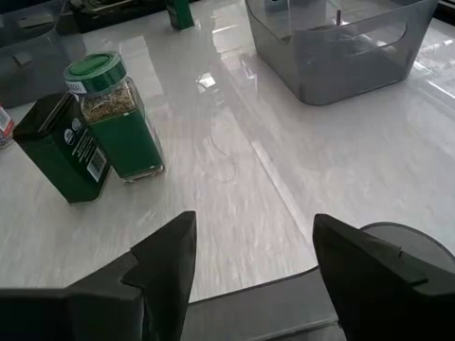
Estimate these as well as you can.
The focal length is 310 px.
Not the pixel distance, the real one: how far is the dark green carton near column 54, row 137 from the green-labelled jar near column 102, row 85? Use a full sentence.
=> Taking depth into account, the dark green carton near column 54, row 137 and the green-labelled jar near column 102, row 85 are 56mm apart.
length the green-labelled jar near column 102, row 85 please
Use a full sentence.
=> The span of the green-labelled jar near column 102, row 85 along its longest direction is 112mm.
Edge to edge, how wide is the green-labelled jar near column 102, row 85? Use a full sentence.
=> The green-labelled jar near column 102, row 85 is roughly 46mm across.
